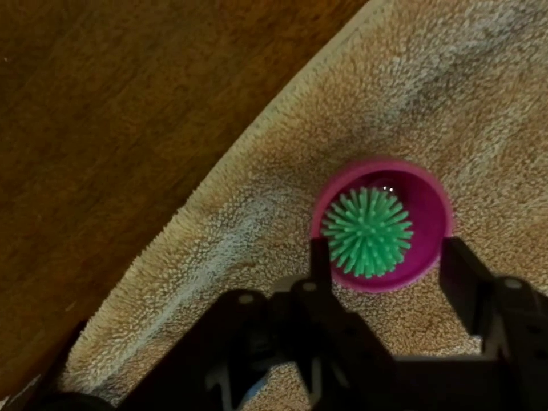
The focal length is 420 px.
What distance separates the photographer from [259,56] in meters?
0.18

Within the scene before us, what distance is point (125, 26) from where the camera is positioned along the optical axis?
0.570ft

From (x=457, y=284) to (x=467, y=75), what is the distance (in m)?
0.09

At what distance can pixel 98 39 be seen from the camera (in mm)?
176

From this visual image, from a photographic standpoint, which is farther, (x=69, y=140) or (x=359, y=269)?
(x=69, y=140)

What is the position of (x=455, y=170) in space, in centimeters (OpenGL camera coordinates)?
(8.5, 1.6, -19.0)

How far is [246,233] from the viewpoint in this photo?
0.669ft

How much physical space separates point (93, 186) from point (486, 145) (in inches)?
7.18

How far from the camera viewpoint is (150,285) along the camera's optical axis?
19.5 centimetres

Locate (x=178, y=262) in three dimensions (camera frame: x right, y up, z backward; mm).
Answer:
(-42, -25, -191)

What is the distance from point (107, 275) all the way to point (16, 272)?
1.68 inches

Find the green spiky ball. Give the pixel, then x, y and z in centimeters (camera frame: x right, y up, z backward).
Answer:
(368, 233), at (3.8, -1.1, -16.6)

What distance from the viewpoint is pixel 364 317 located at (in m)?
0.23

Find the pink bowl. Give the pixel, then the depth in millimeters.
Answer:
(428,222), 170 millimeters

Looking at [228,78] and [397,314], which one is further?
[397,314]

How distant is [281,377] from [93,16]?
20.2 cm

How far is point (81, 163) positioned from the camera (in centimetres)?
19.7

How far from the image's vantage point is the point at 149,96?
0.18m
